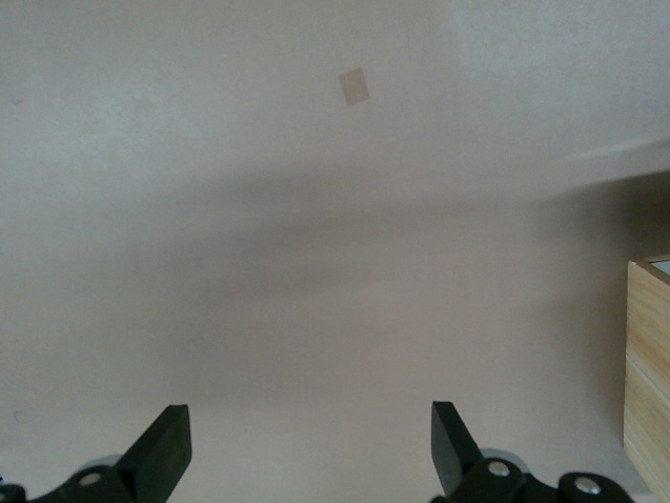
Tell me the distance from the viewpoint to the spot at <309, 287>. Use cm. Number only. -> 48.1
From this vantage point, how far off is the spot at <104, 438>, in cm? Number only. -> 61.9
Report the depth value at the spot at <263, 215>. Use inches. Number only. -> 18.1
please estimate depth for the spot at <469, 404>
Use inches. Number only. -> 19.9
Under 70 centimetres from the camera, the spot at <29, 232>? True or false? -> true
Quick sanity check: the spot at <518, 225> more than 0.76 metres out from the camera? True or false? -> false
